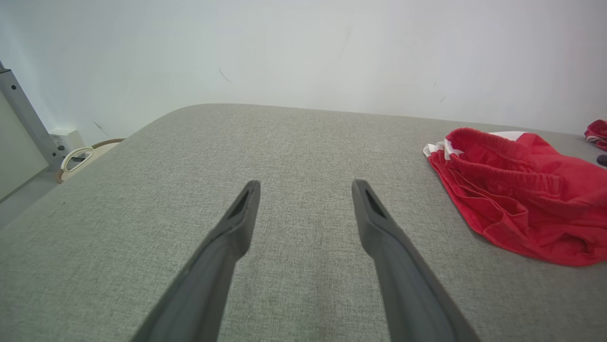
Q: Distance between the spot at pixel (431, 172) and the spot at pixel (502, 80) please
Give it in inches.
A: Going straight from the spot at pixel (431, 172) to the spot at pixel (502, 80) covers 18.2 in.
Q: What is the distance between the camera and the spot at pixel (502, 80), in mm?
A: The range from the camera to the spot at pixel (502, 80) is 516 mm.
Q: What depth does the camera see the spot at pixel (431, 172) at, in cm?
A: From the viewpoint of this photo, the spot at pixel (431, 172) is 25.7 cm away.
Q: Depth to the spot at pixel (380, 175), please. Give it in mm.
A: Seen from the camera, the spot at pixel (380, 175) lies at a depth of 250 mm.
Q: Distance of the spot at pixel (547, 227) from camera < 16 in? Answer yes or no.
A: yes
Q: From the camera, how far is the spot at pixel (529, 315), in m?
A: The camera is separated from the spot at pixel (529, 315) by 0.143 m.
